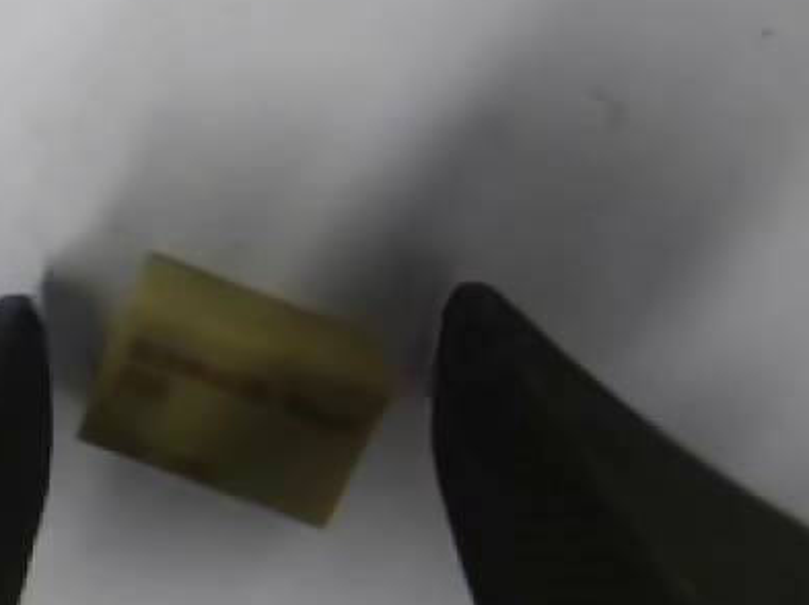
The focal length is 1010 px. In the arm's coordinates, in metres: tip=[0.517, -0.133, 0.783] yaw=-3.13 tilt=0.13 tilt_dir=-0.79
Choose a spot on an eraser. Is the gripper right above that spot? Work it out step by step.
Eraser: at (235, 387)
Going straight down, the gripper lands at: (246, 373)
Gap right in the picture: about 0.000 m
Gap up in the picture: about 0.005 m
Picture right, in the arm's axes = (cos(yaw), sin(yaw)) = (cos(-3.13), sin(-3.13)) = (-1.000, -0.012)
Picture up, in the arm's axes = (-sin(yaw), cos(yaw)) = (0.012, -1.000)
Move = gap right * picture right + gap up * picture up = 0.000 * (-1.000, -0.012) + 0.005 * (0.012, -1.000) = (0.000, -0.005) m
Target = tip + move = (0.517, -0.133) + (0.000, -0.005) = (0.517, -0.138) m
Distance to move = sqrt(0.000^2 + (-0.005)^2) = 0.005 m
Lined up (within 0.02 m)? 0.005 < 0.02, so yes
